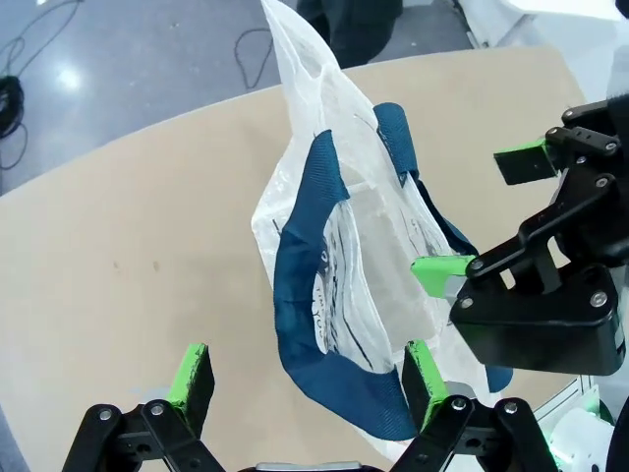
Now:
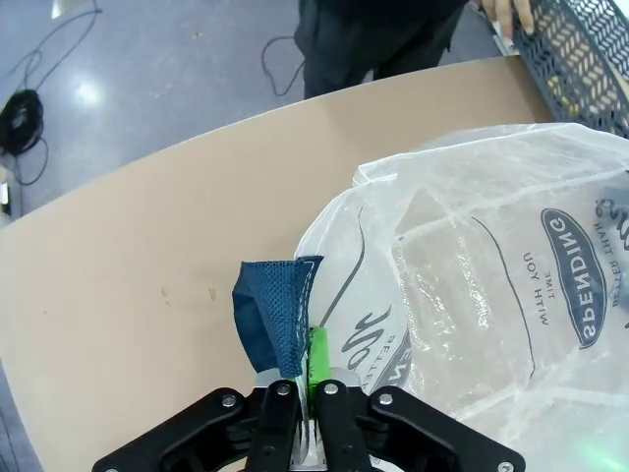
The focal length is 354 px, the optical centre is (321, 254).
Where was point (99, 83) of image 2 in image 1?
[79, 70]
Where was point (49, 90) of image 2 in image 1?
[30, 77]
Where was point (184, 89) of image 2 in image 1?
[158, 78]
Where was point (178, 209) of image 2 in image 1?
[133, 190]
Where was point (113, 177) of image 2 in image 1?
[80, 161]
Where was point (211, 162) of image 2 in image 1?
[164, 148]
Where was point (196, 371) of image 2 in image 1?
[144, 332]
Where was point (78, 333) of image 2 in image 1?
[46, 300]
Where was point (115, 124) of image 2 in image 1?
[92, 110]
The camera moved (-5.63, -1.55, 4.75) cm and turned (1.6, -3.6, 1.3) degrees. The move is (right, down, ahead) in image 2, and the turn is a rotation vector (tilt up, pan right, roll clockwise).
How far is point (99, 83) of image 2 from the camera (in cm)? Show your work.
Match in image 1: (79, 70)
Lens distortion: too large to triangulate
Depth by eye ≈ 117.2 cm
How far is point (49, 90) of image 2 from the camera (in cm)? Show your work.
Match in image 1: (30, 77)
Lens distortion: too large to triangulate
Depth by eye ≈ 116.5 cm
